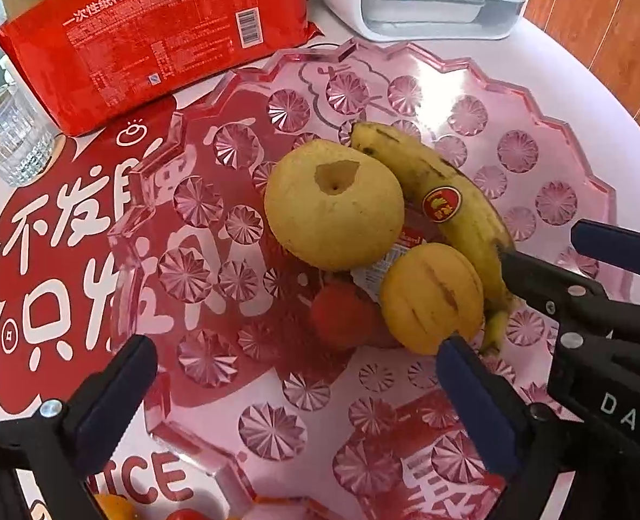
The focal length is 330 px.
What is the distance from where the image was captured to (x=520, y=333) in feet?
0.509

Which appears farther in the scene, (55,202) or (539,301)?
(55,202)

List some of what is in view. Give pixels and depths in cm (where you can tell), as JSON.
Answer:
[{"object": "pink scalloped plastic fruit tray", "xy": [559, 138], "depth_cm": 16.2}, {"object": "spotted banana", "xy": [452, 202], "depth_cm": 16.8}, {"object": "glass", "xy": [11, 142]}, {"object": "yellow pear", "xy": [332, 202], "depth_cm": 14.5}, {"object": "small yellow striped fruit", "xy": [430, 305], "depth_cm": 13.4}]

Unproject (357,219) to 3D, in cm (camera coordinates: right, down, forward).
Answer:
(1.7, -1.8, 14.7)

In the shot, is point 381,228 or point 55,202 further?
point 55,202

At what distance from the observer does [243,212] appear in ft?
0.606

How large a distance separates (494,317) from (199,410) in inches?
5.54

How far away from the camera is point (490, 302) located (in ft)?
0.500

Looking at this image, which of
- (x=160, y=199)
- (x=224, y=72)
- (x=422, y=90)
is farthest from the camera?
(x=224, y=72)

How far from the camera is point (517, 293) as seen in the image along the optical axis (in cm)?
12.1

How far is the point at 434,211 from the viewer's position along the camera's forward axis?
0.575 feet

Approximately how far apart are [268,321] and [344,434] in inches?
2.69

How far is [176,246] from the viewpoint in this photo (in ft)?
0.493

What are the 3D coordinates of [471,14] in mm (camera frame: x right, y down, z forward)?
(188, -285, 285)

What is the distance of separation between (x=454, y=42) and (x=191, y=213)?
0.357m

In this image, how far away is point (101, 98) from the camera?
226 millimetres

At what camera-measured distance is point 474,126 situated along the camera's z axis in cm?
19.5

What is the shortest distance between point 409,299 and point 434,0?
0.321m
